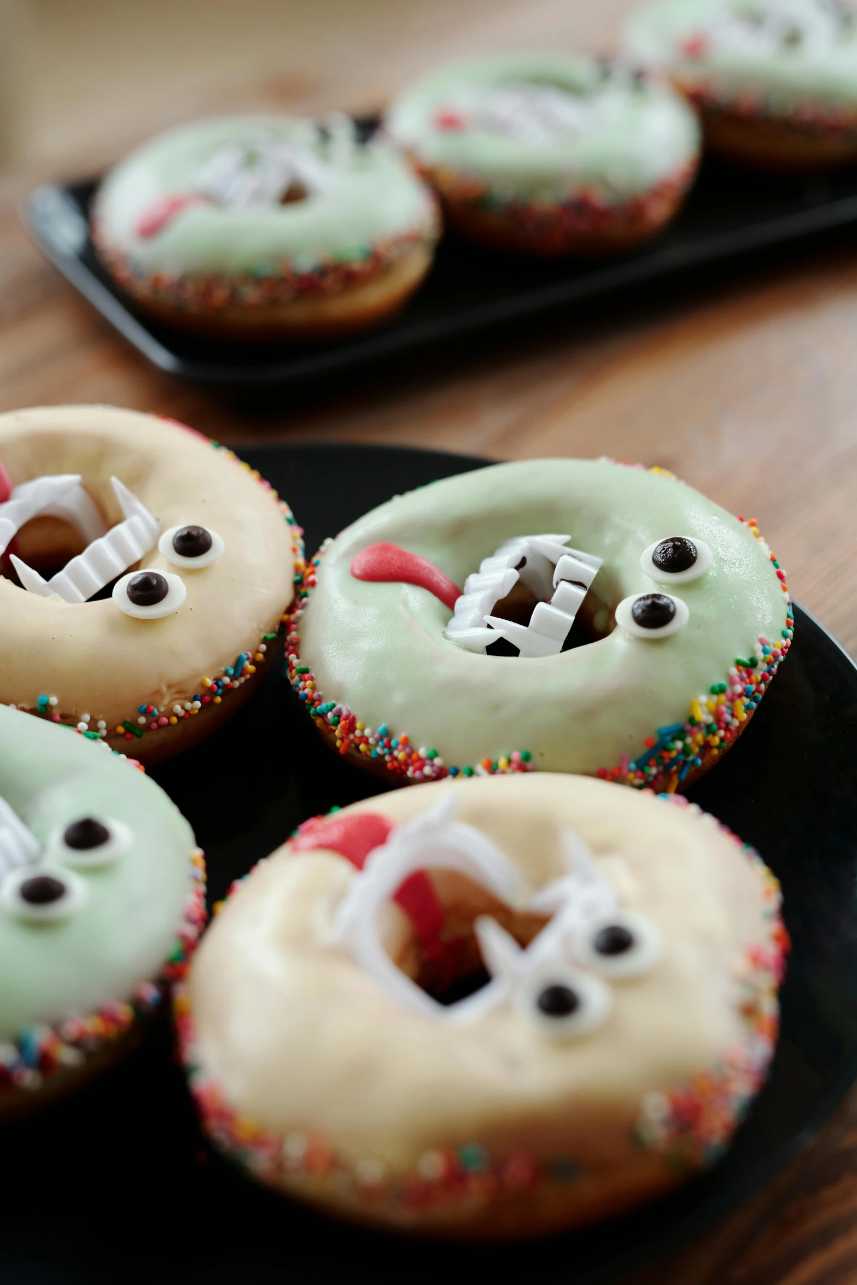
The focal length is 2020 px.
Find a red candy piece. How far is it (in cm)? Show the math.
Location: (357, 851)
Edges: (329, 820), (442, 946)
Apparent size = √((442 - 329)² + (946 - 820)²) = 169 px
Actual size ≈ 2.7 cm
Distance from the camera = focal length × actual size / apparent size = 2020 × 2.7 / 169 = 32.3 cm
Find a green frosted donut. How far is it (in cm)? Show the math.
Location: (546, 690)
Edges: (288, 644), (789, 613)
Apparent size = √((789 - 288)² + (644 - 613)²) = 502 px
Actual size ≈ 9.0 cm
Distance from the camera = focal length × actual size / apparent size = 2020 × 9.0 / 502 = 36.2 cm
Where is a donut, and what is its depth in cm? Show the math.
Location: (490, 1005)
Edges: (186, 1056), (782, 954)
Apparent size = √((782 - 186)² + (1056 - 954)²) = 605 px
Actual size ≈ 8.8 cm
Distance from the camera = focal length × actual size / apparent size = 2020 × 8.8 / 605 = 29.4 cm
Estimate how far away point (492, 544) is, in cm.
38.5
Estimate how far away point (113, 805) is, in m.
0.329
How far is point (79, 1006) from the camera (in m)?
0.304
